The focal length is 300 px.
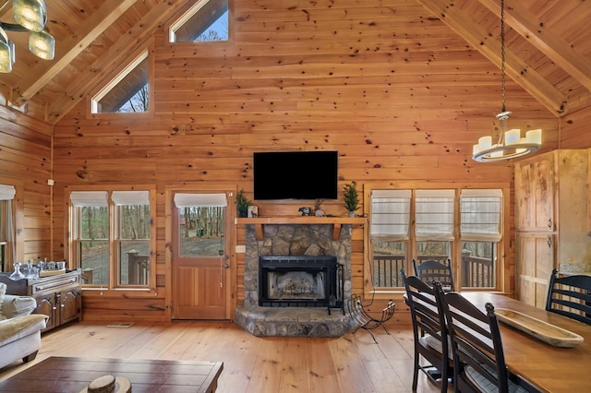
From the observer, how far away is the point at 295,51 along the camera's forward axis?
4723mm

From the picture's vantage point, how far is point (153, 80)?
4.83 metres

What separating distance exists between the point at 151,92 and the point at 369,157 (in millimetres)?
3652

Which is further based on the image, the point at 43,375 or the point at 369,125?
the point at 369,125

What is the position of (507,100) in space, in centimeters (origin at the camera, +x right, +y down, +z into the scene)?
(329, -150, 462)

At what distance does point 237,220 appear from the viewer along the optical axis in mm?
4352

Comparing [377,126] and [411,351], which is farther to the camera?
[377,126]

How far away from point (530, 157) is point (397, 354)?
11.0 feet

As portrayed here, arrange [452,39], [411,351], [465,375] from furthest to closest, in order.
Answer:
[452,39] > [411,351] > [465,375]

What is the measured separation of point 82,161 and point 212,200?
2.26 meters

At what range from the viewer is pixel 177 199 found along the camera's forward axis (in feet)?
15.4

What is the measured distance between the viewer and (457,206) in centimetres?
462

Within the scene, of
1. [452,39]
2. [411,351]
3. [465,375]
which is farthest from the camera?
[452,39]

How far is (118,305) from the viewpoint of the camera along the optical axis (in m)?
4.73

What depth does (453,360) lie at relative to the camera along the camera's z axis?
6.72 feet

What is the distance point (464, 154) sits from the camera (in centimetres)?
460

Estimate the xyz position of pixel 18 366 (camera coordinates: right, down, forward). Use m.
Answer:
(-2.97, 1.83, 3.20)

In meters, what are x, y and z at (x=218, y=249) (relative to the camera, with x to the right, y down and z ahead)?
(-1.23, 0.85, 4.74)

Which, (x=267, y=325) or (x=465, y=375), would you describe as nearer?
(x=465, y=375)

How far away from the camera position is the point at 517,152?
2.61 meters

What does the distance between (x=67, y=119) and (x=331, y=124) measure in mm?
4275

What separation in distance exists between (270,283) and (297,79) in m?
3.22

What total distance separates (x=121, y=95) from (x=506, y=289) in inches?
273
